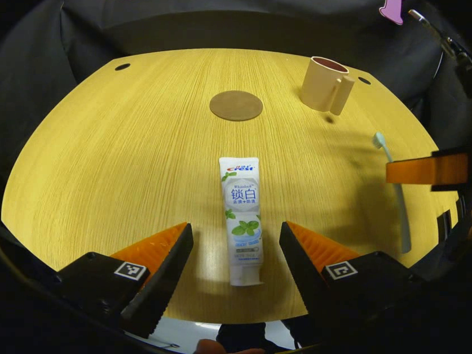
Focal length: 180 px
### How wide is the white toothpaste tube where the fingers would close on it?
1.2 inches.

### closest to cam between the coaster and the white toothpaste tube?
The white toothpaste tube.

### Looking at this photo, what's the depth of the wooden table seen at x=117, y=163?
8.0 inches.

